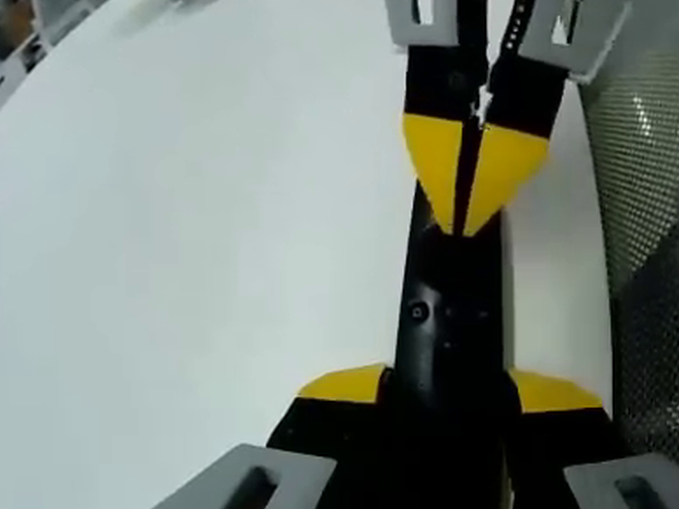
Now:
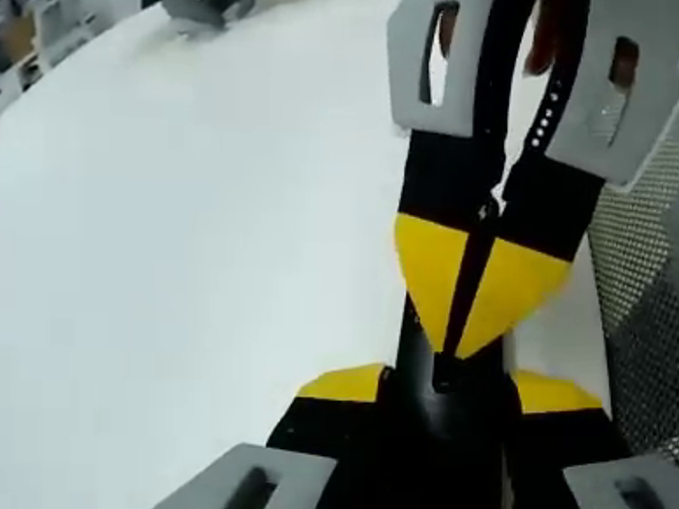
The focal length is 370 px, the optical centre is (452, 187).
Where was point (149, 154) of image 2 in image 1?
[146, 135]
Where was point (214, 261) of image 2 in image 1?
[211, 250]
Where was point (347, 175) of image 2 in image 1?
[344, 149]
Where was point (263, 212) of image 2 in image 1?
[258, 194]
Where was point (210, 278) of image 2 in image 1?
[209, 269]
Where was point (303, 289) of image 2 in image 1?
[300, 279]
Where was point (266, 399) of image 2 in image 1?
[268, 396]
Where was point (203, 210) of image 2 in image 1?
[199, 194]
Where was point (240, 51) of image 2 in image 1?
[238, 10]
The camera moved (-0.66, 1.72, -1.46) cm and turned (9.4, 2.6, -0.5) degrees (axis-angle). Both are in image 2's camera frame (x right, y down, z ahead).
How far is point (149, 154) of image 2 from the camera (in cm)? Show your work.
Same point in image 1: (146, 135)
Lens distortion: too large to triangulate
Depth by eye ≈ 21.7 cm
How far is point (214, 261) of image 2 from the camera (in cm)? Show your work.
Same point in image 1: (211, 250)
Lens distortion: too large to triangulate
Depth by eye ≈ 15.6 cm
